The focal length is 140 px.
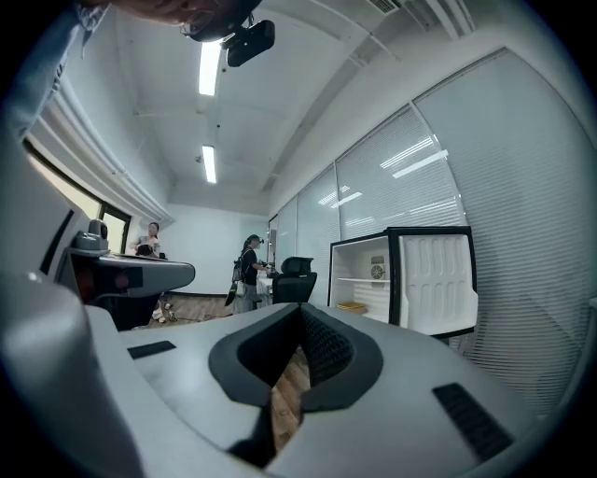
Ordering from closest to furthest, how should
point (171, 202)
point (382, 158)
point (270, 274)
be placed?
point (382, 158) < point (270, 274) < point (171, 202)

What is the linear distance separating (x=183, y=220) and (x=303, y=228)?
3525mm

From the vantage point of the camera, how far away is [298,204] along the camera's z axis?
2.596 meters

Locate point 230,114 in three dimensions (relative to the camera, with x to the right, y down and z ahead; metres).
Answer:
(-1.188, -2.144, 1.876)

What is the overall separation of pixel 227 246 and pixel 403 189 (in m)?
4.104

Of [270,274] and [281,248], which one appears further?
[281,248]

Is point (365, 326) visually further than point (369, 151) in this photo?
No

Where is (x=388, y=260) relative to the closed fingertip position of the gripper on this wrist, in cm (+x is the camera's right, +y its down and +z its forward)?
(52.8, 8.9, 62.5)

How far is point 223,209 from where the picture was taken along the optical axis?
3870mm

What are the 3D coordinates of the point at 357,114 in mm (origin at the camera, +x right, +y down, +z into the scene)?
(720, -1485, 1323)

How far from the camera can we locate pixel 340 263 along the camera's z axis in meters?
0.875

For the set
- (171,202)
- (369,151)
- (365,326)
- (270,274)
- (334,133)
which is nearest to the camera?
(365,326)

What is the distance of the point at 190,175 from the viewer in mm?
3249

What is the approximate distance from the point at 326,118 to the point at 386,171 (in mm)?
1642

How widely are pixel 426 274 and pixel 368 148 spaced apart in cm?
134.5

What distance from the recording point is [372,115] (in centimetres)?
113.1

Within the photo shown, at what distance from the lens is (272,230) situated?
407.8cm

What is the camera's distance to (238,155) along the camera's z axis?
9.509ft

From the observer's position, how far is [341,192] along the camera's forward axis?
5.150ft

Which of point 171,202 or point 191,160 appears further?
point 171,202

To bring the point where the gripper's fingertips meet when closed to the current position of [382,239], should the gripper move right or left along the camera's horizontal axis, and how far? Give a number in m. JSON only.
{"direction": "right", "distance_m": 0.410}

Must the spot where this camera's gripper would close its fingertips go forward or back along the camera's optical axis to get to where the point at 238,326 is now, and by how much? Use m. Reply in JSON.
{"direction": "back", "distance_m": 0.037}

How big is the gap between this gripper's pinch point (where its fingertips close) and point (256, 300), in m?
1.453

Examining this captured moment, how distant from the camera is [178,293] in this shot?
3065mm

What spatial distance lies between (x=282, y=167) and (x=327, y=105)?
1.914 m

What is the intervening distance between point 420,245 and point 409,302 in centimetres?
23.0

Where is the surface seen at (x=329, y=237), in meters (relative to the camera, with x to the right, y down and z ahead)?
(0.382, 0.015, 1.698)
